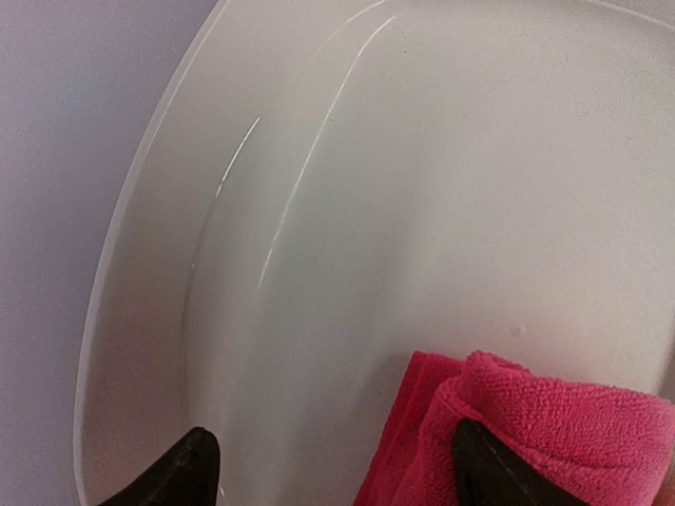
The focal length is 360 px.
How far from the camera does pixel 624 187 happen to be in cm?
11.2

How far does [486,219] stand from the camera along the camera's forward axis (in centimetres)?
13.7

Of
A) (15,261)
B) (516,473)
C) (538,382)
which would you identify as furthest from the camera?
(15,261)

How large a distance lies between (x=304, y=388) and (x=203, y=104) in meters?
0.129

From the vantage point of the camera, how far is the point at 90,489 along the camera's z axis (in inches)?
4.43

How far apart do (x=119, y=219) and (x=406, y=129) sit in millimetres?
127

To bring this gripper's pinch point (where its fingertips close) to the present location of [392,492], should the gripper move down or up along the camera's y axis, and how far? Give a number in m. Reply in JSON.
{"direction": "down", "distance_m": 0.033}

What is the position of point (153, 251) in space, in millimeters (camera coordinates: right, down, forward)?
(-68, -1, 130)

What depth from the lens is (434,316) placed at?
0.459 feet

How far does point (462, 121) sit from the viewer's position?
146 millimetres

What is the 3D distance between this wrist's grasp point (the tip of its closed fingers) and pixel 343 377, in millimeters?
58

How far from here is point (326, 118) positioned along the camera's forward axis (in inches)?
6.55

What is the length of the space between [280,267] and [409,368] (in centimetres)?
7.3

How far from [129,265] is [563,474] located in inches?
6.09

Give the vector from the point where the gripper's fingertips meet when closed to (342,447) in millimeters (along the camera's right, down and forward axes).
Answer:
(4, 32, 53)

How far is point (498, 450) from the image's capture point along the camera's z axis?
7.0 centimetres

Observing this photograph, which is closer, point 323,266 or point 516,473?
point 516,473

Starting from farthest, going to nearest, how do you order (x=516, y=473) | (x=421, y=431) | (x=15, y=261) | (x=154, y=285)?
(x=15, y=261) → (x=154, y=285) → (x=421, y=431) → (x=516, y=473)

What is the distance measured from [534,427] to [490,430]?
0.043ft

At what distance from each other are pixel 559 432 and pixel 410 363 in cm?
6.8

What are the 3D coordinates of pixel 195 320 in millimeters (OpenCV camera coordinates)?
(-58, 29, 149)

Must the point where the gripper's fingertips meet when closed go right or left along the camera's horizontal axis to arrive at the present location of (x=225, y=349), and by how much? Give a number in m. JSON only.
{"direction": "left", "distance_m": 0.050}

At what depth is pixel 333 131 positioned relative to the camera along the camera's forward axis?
166 millimetres

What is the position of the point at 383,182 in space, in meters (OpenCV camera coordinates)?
(0.024, -0.031, 0.157)

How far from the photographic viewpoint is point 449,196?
0.145 m

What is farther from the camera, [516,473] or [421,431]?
[421,431]
